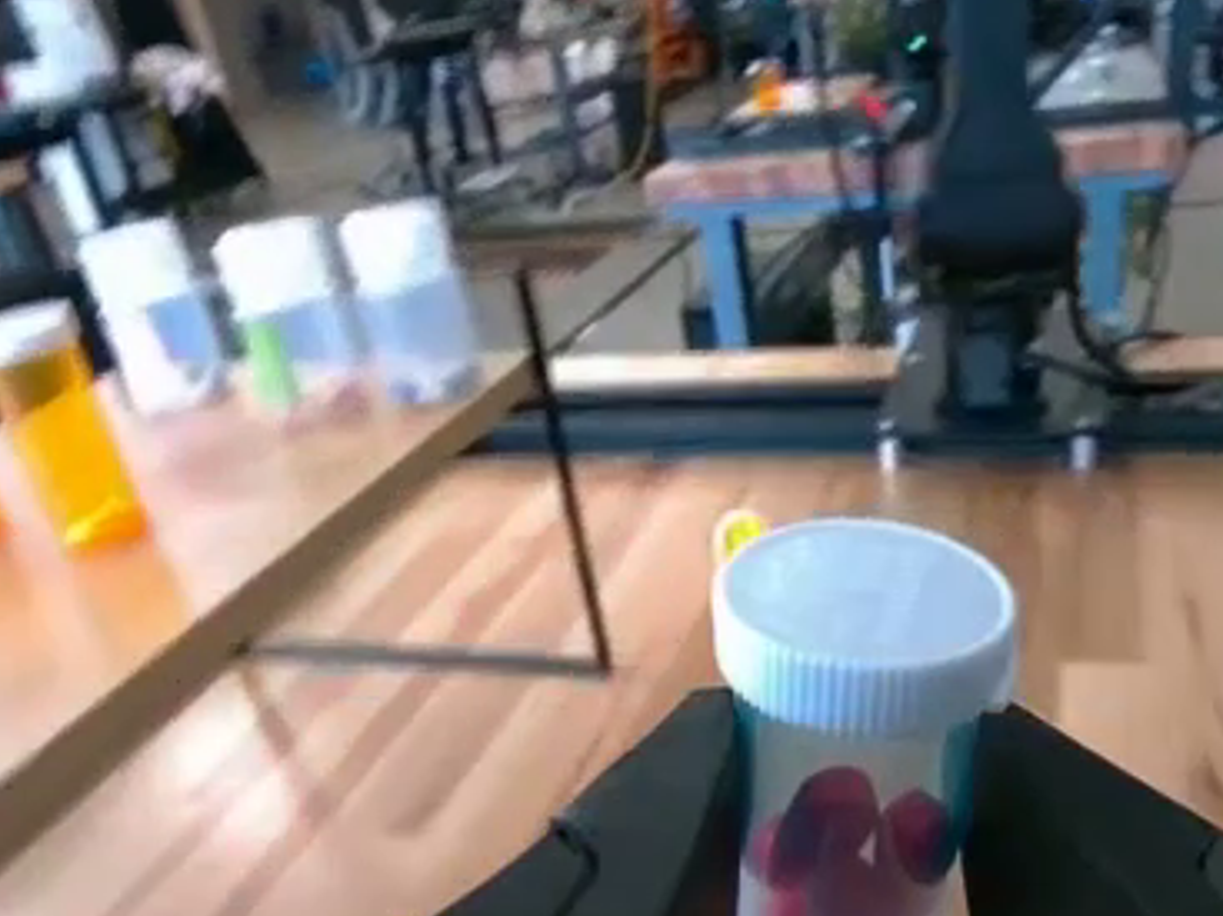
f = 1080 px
* **the cap at (868, 611) physical width:** 2.7 cm
